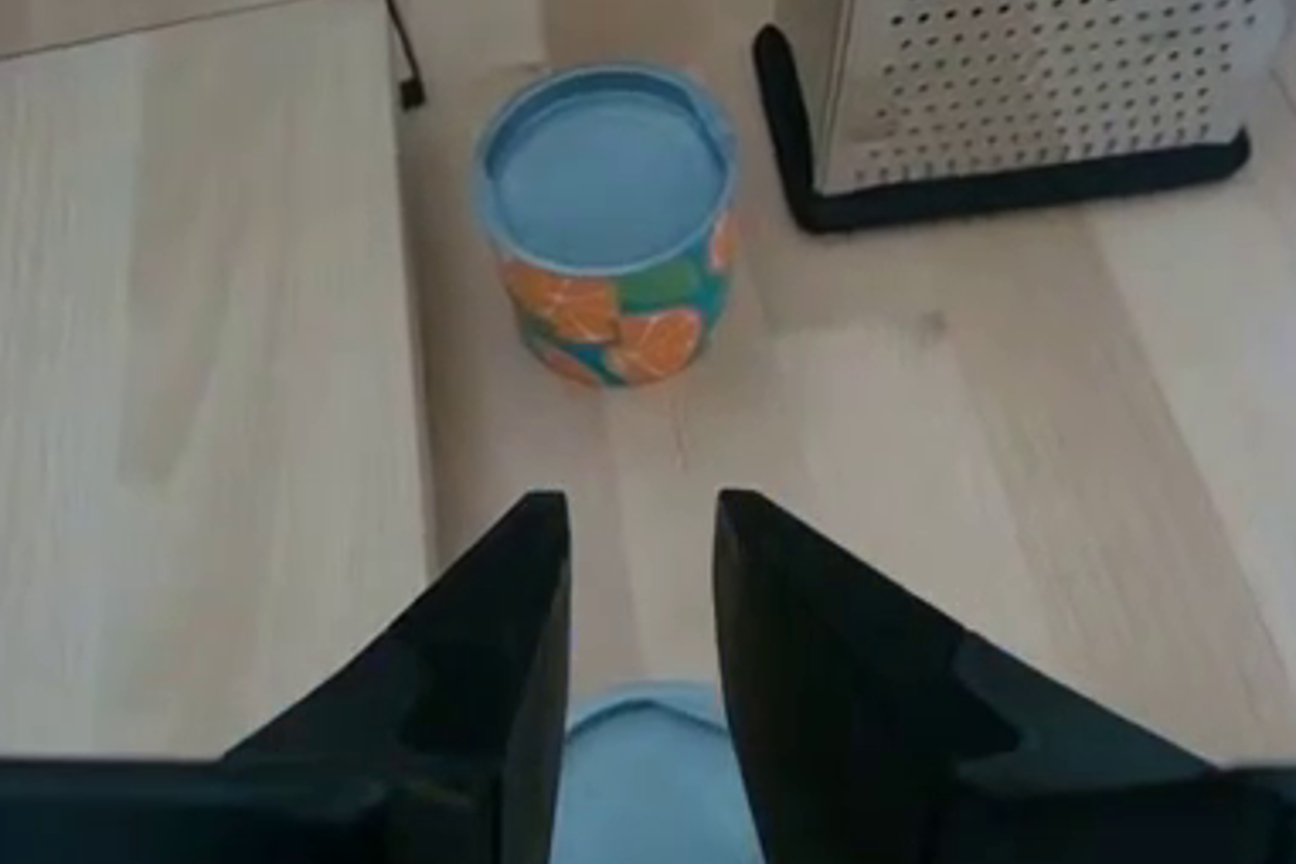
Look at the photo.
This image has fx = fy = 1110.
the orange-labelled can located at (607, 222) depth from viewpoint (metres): 0.264
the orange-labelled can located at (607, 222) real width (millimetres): 57
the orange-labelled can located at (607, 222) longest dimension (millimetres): 81
